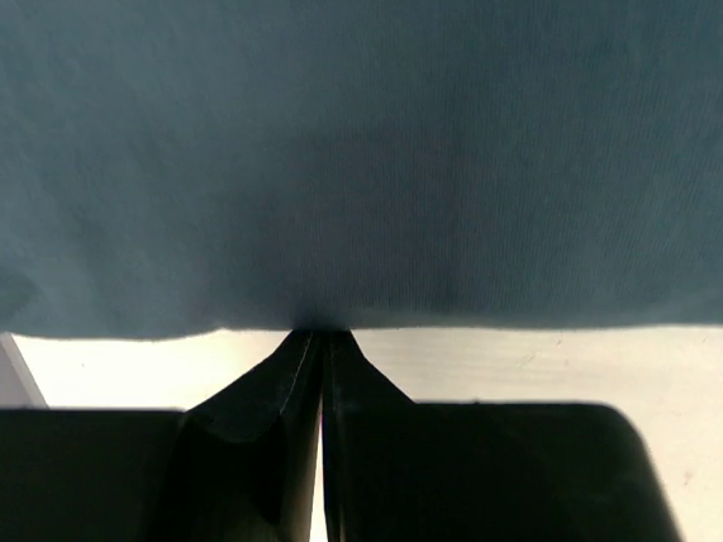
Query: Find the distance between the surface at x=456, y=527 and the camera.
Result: 3.0 cm
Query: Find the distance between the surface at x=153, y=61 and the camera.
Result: 11.8 cm
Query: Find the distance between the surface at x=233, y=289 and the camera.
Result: 14.7 cm
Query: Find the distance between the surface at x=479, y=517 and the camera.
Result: 3.0 cm
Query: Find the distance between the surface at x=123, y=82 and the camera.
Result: 12.1 cm
